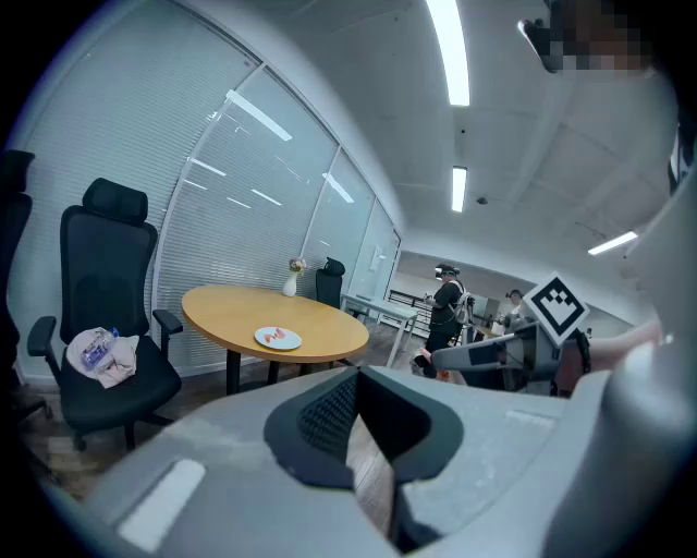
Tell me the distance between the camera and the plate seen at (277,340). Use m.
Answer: 0.5 m
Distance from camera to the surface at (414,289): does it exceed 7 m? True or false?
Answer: false
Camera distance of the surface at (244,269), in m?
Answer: 1.1 m
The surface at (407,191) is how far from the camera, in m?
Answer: 3.4 m
